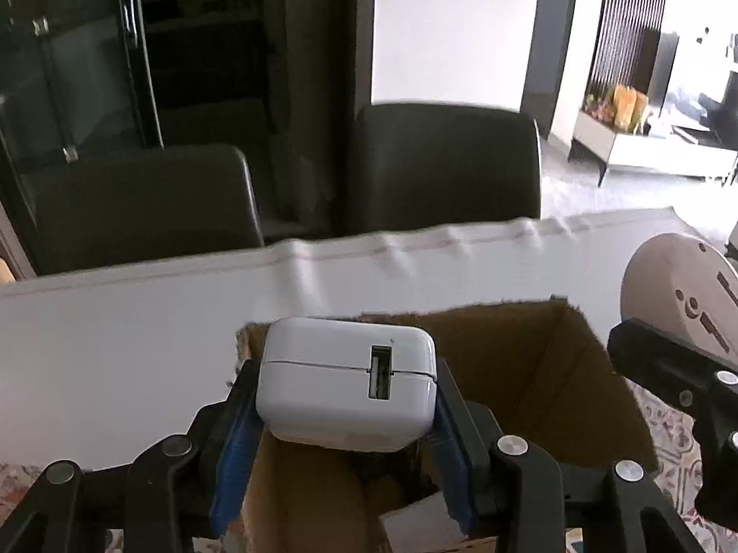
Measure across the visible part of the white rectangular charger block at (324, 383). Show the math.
True size ≈ 4.2 cm
Edge pixels: (259, 376), (435, 395)
Apparent size = √((435 − 259)² + (395 − 376)²) = 177 px
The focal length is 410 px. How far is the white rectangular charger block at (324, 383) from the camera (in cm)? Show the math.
Depth = focal length × true size / apparent size = 410 × 4.2 / 177 = 9.7 cm
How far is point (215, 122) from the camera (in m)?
2.307
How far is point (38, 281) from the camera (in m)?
0.483
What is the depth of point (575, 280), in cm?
50.2
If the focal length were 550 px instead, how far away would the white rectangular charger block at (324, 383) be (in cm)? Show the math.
Depth = focal length × true size / apparent size = 550 × 4.2 / 177 = 13.1 cm
